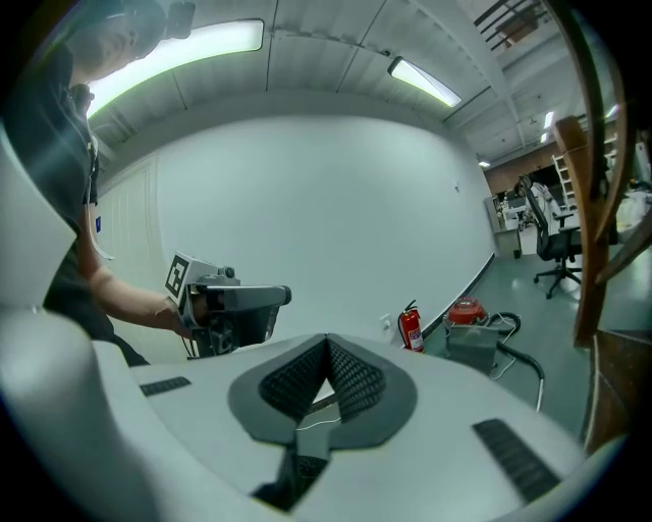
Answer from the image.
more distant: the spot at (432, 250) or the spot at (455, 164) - the spot at (455, 164)
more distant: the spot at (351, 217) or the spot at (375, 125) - the spot at (375, 125)
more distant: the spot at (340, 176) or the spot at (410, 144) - the spot at (410, 144)
